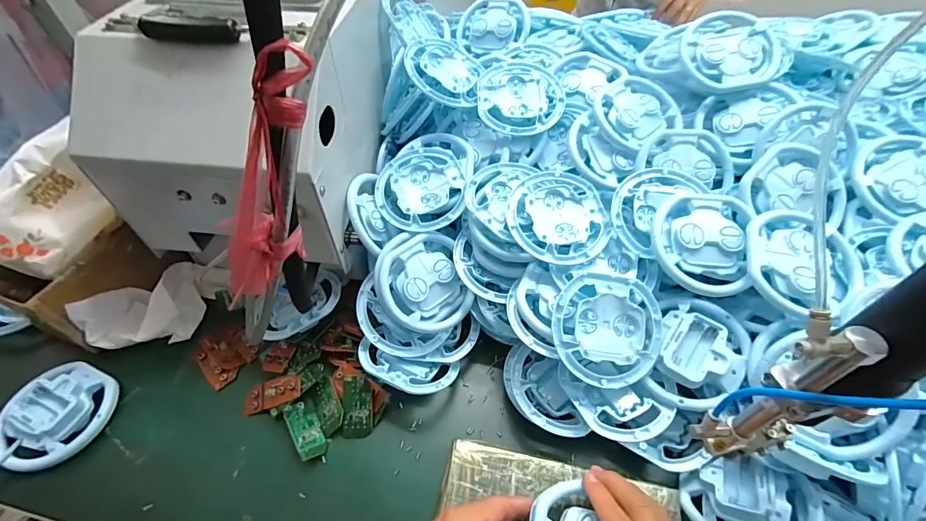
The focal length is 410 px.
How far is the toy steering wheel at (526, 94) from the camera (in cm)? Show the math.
Opposite edges: (477, 99), (565, 99)
True size ≈ 10.5 cm
Apparent size = 565 - 477 = 88 px
Distance from the camera = focal length × true size / apparent size = 410 × 10.5 / 88 = 48.9 cm
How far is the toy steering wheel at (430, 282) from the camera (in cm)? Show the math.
Opposite edges: (376, 295), (474, 295)
True size ≈ 10.4 cm
Apparent size = 474 - 376 = 98 px
Distance from the camera = focal length × true size / apparent size = 410 × 10.4 / 98 = 43.5 cm
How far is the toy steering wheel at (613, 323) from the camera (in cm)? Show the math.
Opposite edges: (606, 274), (606, 389)
True size ≈ 10.7 cm
Apparent size = 389 - 274 = 115 px
Distance from the camera = focal length × true size / apparent size = 410 × 10.7 / 115 = 38.1 cm
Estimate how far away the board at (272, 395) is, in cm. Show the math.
Opposite edges: (244, 404), (300, 383)
True size ≈ 6.2 cm
Apparent size = √((300 - 244)² + (404 - 383)²) = 60 px
Distance from the camera = focal length × true size / apparent size = 410 × 6.2 / 60 = 42.4 cm
